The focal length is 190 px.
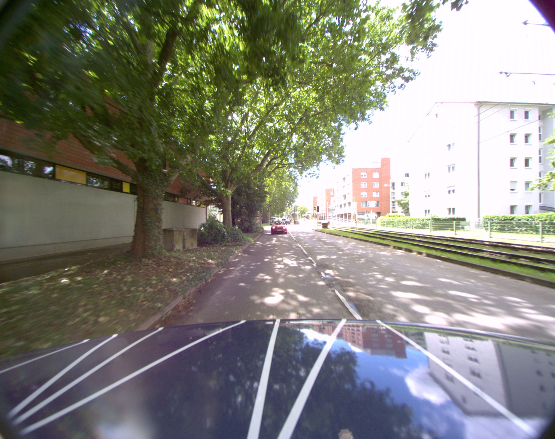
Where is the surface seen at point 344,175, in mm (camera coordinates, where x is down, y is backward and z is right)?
(-14791, -63107, 21269)

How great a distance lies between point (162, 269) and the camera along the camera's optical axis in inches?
206

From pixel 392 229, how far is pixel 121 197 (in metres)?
26.6

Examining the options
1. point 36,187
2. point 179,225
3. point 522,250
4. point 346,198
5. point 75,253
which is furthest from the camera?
point 346,198

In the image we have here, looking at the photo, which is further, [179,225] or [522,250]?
[179,225]

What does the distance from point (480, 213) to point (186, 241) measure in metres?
30.4

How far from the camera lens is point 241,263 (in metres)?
7.69

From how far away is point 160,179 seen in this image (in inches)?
233

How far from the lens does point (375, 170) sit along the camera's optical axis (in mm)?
55643

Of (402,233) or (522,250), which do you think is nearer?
(522,250)

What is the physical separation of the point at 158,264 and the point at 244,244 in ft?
21.9

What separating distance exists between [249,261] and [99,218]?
8712 mm

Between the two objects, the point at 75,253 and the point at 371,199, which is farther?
the point at 371,199

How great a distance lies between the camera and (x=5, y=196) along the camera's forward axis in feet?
22.1

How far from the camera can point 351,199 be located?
186ft

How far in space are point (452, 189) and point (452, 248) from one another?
20492mm

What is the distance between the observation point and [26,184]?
287 inches

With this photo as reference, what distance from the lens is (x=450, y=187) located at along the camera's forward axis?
25.1 metres

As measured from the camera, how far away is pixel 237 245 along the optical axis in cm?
1135

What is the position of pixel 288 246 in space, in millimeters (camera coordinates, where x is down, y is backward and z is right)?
(1517, -11952, 620)

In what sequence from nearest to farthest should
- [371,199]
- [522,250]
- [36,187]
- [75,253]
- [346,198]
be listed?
[36,187], [75,253], [522,250], [371,199], [346,198]

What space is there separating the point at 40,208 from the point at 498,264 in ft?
55.9

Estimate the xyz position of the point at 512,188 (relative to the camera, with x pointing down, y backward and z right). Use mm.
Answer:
(-3873, -22535, 27087)
